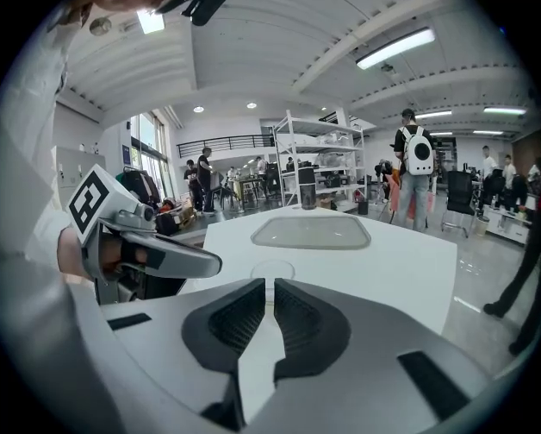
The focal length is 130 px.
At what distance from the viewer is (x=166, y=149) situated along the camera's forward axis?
4976 mm

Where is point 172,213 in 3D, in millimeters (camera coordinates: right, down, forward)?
(-1944, -64, 2235)

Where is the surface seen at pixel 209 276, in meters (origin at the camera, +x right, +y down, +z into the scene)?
(-0.068, 0.067, 0.132)

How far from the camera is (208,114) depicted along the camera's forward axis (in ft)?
18.651

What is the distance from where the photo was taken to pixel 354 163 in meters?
2.834

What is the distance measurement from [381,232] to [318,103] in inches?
138.81

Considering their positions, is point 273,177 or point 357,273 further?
point 273,177

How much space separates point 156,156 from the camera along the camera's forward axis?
3.988 metres

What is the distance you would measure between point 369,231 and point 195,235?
98.56 inches

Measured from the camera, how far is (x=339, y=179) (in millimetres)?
2468

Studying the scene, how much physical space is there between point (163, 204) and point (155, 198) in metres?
0.497

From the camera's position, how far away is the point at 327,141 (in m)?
2.297

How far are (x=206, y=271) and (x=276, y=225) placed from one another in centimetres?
40.8

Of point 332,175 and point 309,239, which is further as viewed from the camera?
point 332,175

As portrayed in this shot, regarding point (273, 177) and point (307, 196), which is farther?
point (273, 177)

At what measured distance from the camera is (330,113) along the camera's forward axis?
17.697ft

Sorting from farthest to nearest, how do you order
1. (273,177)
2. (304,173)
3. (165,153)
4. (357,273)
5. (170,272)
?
(165,153)
(273,177)
(304,173)
(357,273)
(170,272)

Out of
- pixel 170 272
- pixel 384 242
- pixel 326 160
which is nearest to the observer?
pixel 170 272

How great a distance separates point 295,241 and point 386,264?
0.242 meters

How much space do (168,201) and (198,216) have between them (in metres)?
1.143

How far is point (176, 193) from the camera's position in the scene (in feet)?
18.505

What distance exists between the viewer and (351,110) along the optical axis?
277.6cm

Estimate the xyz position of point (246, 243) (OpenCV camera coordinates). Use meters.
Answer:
(-0.079, 0.089, 0.424)
